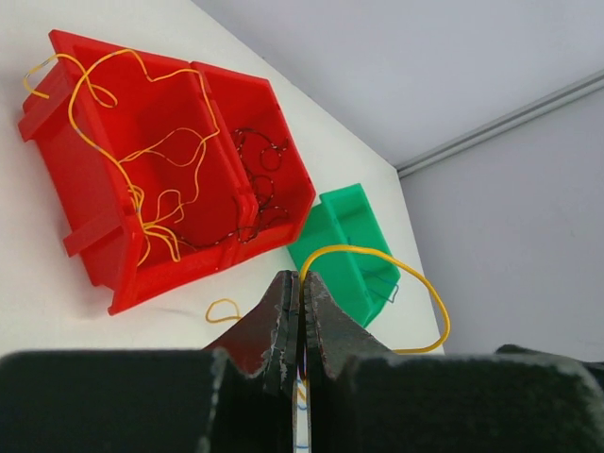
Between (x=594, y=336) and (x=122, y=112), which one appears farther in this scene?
(x=594, y=336)

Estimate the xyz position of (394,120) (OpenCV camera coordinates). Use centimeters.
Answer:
(19.3, -22.0, 84.9)

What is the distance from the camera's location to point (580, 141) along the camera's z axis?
799 millimetres

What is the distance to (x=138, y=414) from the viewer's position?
1.20 inches

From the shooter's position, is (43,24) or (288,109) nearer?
(43,24)

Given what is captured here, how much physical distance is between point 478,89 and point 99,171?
2.483 ft

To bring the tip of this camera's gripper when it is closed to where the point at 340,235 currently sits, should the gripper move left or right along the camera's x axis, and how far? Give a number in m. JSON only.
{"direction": "right", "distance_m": 0.043}

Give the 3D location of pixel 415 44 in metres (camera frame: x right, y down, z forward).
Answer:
(0.190, -0.302, 0.680)

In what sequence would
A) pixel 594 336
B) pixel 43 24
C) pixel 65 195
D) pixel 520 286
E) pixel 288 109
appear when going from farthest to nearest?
1. pixel 520 286
2. pixel 594 336
3. pixel 288 109
4. pixel 43 24
5. pixel 65 195

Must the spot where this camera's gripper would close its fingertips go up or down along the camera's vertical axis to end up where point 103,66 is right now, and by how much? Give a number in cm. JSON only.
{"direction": "up", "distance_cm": 13.4}

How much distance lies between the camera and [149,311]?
32.6 centimetres

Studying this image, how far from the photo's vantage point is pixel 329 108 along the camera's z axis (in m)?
0.785

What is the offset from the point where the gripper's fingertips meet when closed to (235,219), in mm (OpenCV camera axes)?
(-56, -26, 197)

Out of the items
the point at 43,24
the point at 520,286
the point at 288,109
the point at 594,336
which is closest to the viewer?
the point at 43,24

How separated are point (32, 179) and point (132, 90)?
10.1 cm

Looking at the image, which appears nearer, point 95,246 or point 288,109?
point 95,246

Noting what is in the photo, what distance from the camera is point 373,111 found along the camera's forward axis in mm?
815

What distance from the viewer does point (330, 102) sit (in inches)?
30.54

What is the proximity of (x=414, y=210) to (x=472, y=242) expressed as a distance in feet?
0.515

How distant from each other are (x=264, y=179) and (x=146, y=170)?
13.6 cm

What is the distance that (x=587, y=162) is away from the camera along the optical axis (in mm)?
786

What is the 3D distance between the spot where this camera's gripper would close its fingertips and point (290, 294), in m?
0.035

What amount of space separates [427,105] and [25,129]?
713 millimetres

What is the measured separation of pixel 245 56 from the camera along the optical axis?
1.980 ft

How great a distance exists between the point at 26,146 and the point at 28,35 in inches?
4.12

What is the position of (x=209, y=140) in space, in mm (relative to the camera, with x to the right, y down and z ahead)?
(-77, -72, 345)

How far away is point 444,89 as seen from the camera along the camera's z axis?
0.784 m
